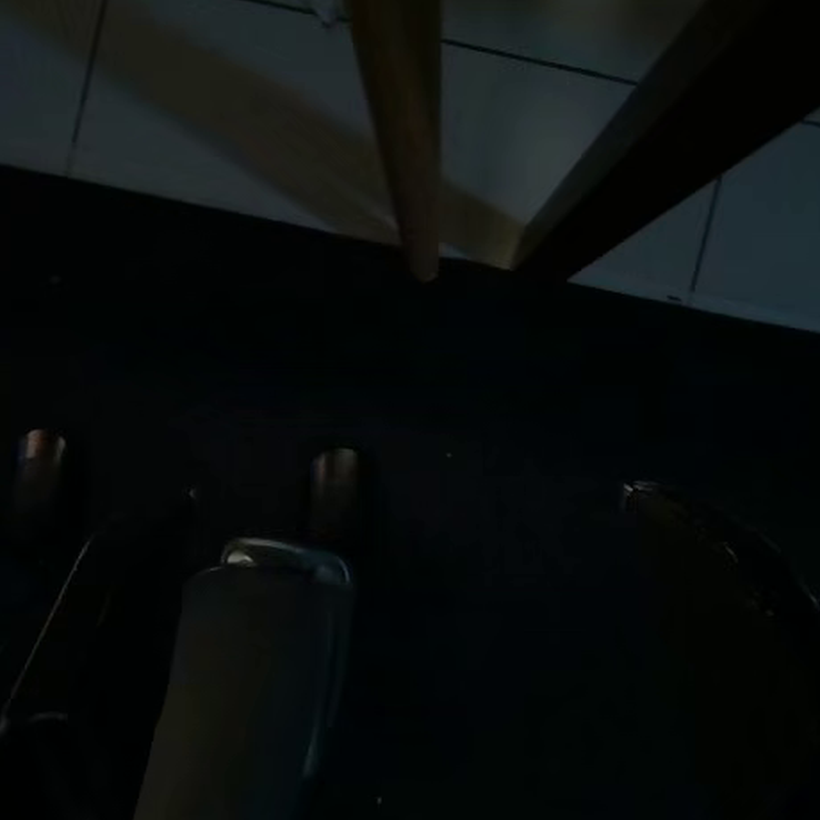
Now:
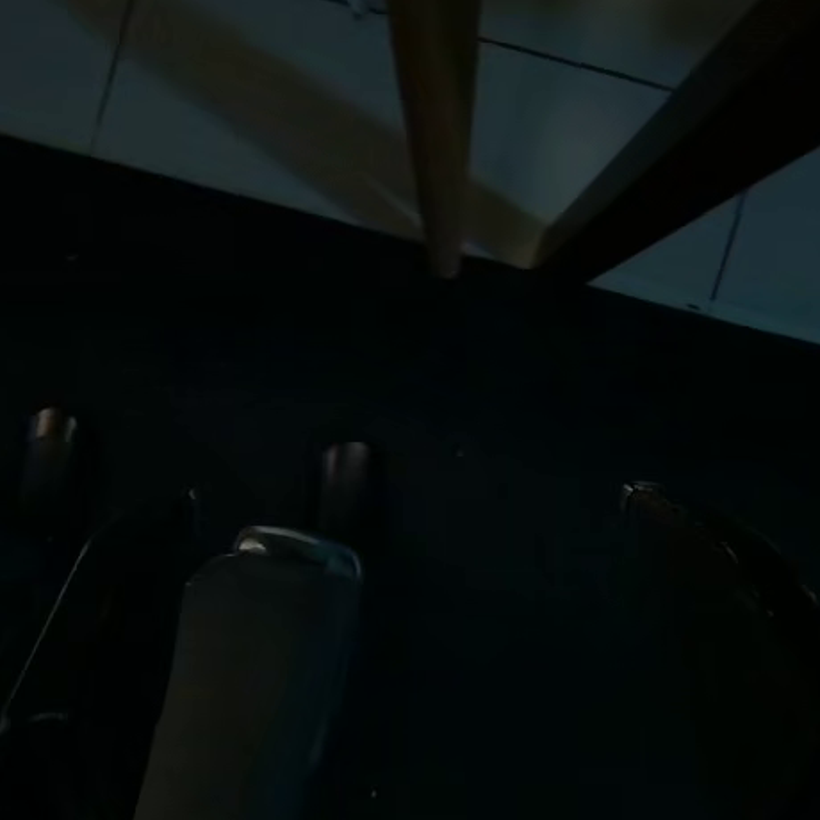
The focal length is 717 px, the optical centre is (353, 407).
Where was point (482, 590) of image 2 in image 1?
[478, 591]
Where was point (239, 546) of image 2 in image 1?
[227, 559]
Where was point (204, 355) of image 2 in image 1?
[189, 370]
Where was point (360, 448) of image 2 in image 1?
[349, 454]
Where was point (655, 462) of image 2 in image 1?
[643, 454]
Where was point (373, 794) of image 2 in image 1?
[379, 801]
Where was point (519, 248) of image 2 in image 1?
[498, 249]
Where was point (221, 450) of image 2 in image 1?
[211, 463]
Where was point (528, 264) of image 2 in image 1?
[508, 264]
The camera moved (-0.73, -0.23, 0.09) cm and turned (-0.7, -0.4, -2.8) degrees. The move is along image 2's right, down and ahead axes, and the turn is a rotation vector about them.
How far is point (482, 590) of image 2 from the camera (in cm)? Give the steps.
Same point in image 1: (478, 591)
Lens distortion: small
Corrected for the turn = (478, 591) rotated by (0.7, 0.4, 2.8) degrees = (474, 588)
Shift in x = 474 − 482 = -8 px, too small to triangulate
Depth ≈ 65.1 cm
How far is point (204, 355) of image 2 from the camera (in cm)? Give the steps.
Same point in image 1: (189, 370)
Lens distortion: small
Corrected for the turn = (189, 370) rotated by (0.7, 0.4, 2.8) degrees = (196, 353)
Shift in x = 196 − 204 = -8 px, too small to triangulate
Depth ≈ 65.5 cm
